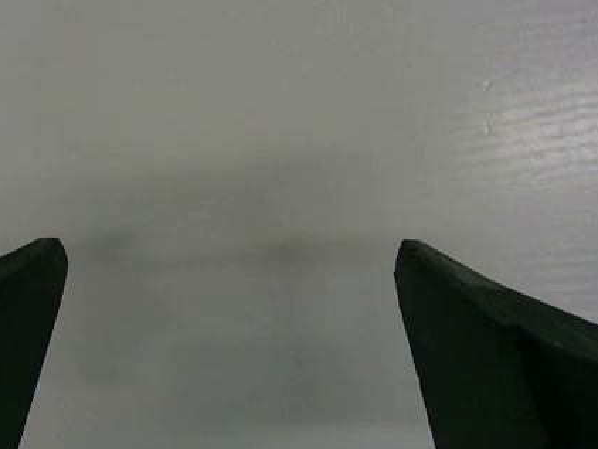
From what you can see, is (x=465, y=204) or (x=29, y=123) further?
(x=29, y=123)

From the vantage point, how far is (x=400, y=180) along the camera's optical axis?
0.722 feet

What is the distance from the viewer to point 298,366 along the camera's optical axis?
0.769 feet

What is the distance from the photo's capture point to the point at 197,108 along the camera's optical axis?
0.234 metres

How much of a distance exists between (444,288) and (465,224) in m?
0.107

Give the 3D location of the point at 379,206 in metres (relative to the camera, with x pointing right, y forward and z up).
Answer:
(0.031, 0.222, 0.008)

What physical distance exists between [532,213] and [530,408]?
143mm

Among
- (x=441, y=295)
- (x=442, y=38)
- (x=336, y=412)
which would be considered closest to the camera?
(x=441, y=295)

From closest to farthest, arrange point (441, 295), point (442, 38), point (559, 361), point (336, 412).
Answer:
point (559, 361) < point (441, 295) < point (442, 38) < point (336, 412)

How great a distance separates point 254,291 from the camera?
0.773ft

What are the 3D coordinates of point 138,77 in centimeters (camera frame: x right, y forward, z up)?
(-7.2, 23.8, 6.6)

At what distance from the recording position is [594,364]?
2.68 inches

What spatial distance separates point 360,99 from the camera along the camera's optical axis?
220mm

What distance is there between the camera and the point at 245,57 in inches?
8.98

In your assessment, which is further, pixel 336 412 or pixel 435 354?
pixel 336 412

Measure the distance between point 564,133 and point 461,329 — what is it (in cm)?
13.0

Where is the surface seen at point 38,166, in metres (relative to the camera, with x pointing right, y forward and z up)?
(-0.124, 0.252, 0.027)

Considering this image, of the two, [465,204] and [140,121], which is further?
[140,121]

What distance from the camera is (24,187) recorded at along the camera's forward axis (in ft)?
0.836

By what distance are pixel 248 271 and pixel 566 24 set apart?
0.502ft

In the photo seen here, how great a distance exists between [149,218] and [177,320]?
4.7 centimetres

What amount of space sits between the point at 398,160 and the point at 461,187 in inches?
1.00

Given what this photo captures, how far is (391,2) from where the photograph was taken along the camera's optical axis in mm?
215
